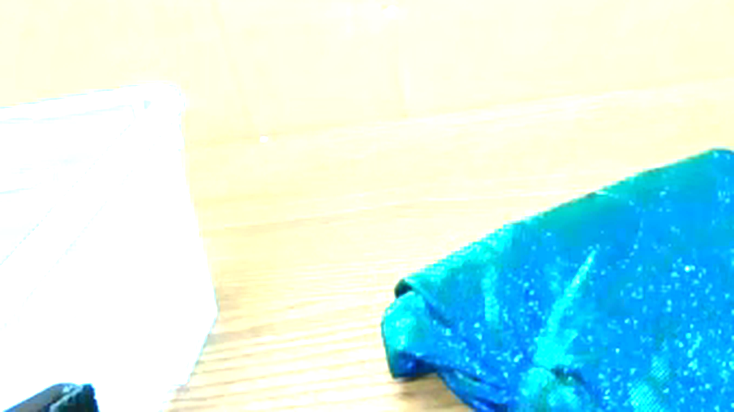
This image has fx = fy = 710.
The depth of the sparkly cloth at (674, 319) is 283 mm.
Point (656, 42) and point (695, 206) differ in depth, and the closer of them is point (695, 206).
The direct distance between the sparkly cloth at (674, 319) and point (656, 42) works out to 365 mm.
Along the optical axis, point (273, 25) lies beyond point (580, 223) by 259 mm.
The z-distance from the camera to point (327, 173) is 570 mm.
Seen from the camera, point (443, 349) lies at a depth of 328 mm.
